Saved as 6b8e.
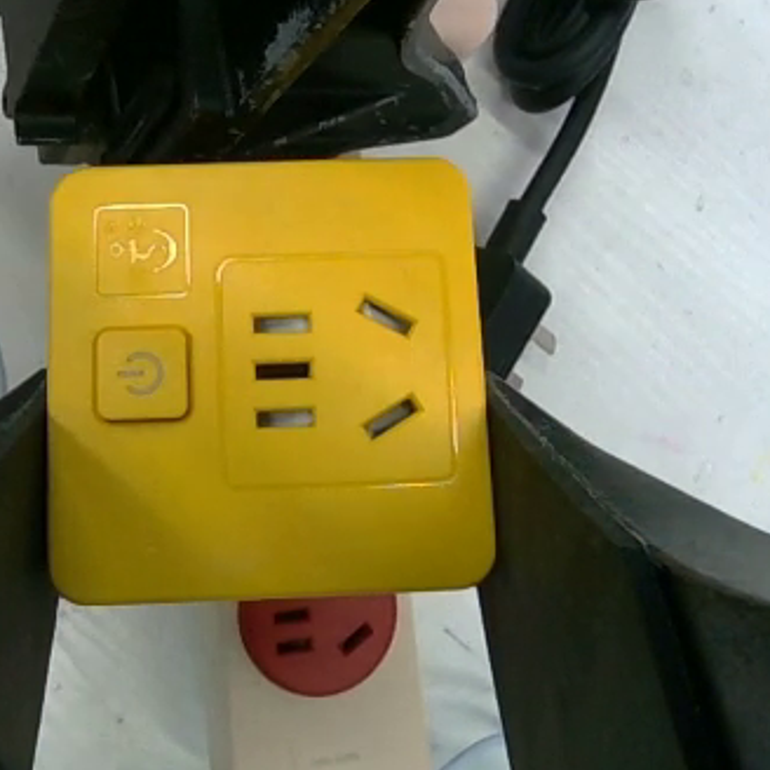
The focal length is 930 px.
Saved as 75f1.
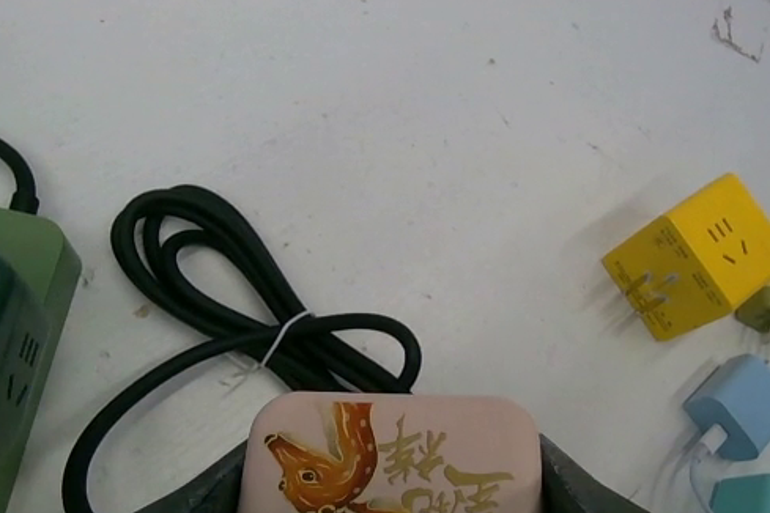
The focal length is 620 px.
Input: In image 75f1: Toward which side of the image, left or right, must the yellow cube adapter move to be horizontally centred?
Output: left
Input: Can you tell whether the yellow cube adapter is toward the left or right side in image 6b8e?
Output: left
